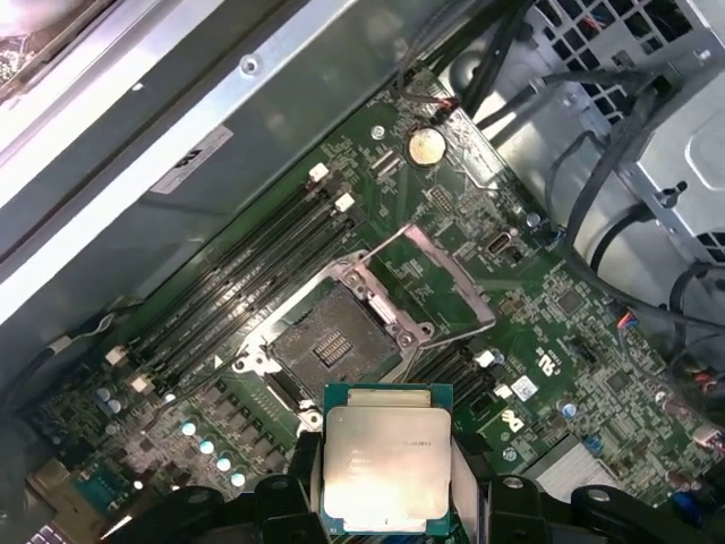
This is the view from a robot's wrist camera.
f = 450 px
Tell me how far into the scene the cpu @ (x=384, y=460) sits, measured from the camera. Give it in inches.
The camera's distance to the cpu @ (x=384, y=460) comes out to 5.9 inches.

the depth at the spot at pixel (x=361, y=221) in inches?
Relative to the camera, the spot at pixel (x=361, y=221) sits at a depth of 10.0 inches.

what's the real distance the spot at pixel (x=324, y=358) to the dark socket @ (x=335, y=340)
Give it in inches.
The spot at pixel (x=324, y=358) and the dark socket @ (x=335, y=340) sit about 0.5 inches from each other.

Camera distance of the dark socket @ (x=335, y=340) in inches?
The estimated depth of the dark socket @ (x=335, y=340) from the camera is 10.2 inches.

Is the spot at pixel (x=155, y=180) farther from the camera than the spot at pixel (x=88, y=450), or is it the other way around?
Seen from the camera, of the spot at pixel (x=155, y=180) and the spot at pixel (x=88, y=450) the further one is the spot at pixel (x=88, y=450).

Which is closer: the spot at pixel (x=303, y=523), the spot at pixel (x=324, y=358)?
For the spot at pixel (x=303, y=523) versus the spot at pixel (x=324, y=358), closer to the camera is the spot at pixel (x=303, y=523).

